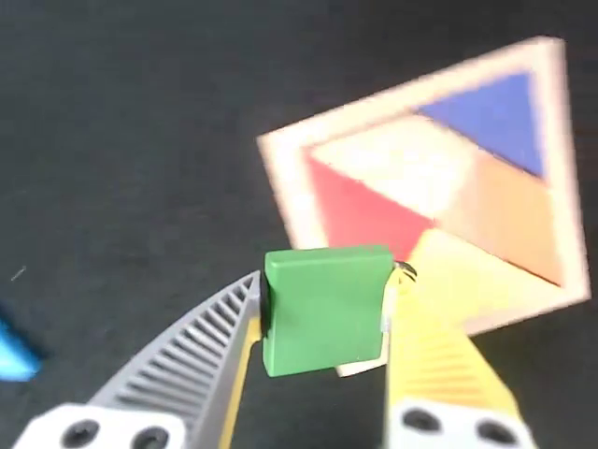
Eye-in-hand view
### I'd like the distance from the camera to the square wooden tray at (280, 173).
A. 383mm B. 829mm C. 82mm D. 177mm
D

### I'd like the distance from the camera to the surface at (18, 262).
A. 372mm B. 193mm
B

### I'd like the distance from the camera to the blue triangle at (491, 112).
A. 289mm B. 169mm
B

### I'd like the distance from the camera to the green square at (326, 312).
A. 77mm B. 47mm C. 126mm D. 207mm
C

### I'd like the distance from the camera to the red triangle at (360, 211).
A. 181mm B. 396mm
A

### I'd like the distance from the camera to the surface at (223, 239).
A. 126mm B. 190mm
B

